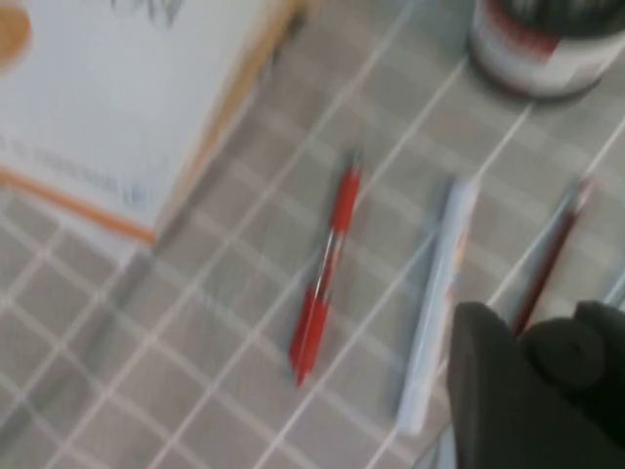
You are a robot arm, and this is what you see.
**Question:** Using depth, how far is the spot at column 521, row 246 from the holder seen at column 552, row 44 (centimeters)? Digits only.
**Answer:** 10.8

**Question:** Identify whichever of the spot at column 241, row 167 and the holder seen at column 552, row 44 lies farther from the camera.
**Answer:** spot at column 241, row 167

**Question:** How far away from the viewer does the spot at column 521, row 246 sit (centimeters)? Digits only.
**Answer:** 32.9

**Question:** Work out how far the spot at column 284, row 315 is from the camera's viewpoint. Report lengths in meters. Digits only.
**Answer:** 0.340

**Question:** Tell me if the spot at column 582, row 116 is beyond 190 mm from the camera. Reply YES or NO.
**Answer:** YES

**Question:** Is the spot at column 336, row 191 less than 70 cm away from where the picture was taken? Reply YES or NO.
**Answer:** YES

